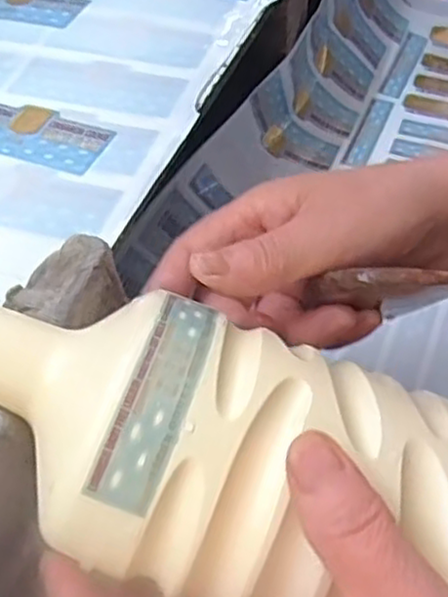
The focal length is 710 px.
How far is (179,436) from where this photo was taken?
216 mm

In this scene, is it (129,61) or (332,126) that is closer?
(129,61)

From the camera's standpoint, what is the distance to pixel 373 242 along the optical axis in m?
0.267

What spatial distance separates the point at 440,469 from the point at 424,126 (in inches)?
13.84

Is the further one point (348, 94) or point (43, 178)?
point (348, 94)

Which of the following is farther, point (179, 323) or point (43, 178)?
point (43, 178)

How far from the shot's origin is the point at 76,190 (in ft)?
1.077

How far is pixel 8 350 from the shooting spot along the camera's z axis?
241 mm

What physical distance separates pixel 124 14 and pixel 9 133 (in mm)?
110

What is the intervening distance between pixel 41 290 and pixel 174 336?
0.193 ft

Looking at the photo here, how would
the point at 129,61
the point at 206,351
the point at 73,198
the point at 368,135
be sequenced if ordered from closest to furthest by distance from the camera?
the point at 206,351 < the point at 73,198 < the point at 129,61 < the point at 368,135

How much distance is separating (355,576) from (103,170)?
211mm

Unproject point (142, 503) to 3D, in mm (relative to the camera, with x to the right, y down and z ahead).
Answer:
(-23, 57, 216)

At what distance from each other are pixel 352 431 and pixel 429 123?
0.358 metres

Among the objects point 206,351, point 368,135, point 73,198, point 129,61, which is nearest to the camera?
point 206,351

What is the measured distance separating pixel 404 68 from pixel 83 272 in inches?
15.82

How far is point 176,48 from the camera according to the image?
1.253 feet

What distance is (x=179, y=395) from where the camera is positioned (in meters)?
0.221

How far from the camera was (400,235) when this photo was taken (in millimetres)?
269

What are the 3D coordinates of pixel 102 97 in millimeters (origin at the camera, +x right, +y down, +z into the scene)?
(-64, -105, 366)

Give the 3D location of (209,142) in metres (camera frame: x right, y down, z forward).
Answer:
(-0.010, -0.101, 0.452)

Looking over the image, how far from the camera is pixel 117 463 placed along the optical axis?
0.214 meters

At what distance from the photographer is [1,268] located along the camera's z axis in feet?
1.009
